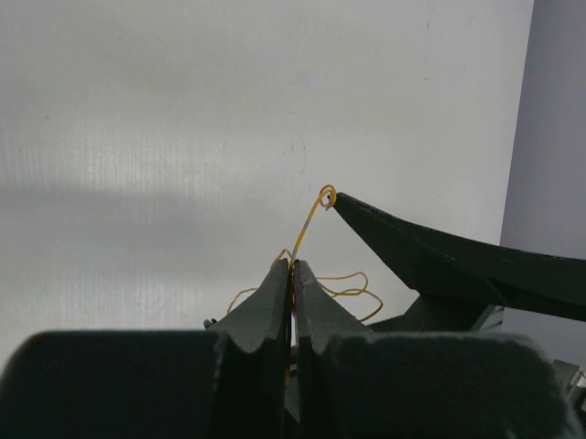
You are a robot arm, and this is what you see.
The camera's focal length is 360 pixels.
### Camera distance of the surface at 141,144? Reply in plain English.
The z-distance from the camera to the surface at 141,144 is 29.7cm.

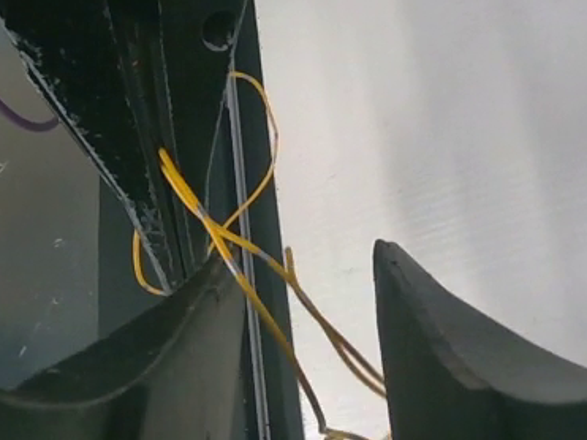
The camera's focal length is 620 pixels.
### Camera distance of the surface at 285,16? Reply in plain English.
The z-distance from the camera to the surface at 285,16 is 40.9cm.

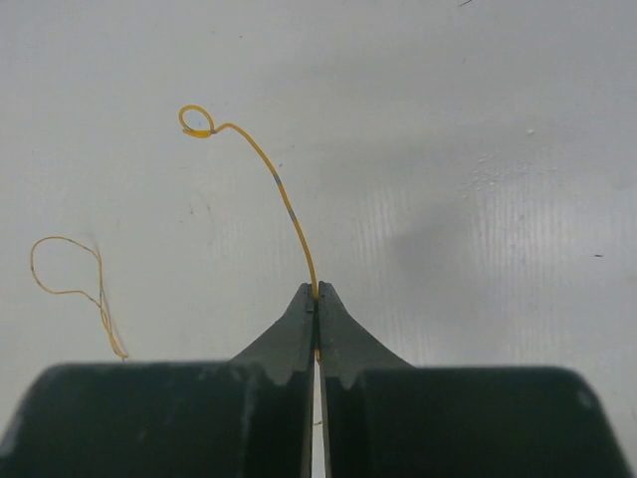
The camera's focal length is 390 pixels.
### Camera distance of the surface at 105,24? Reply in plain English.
The z-distance from the camera to the surface at 105,24 is 33.7cm.

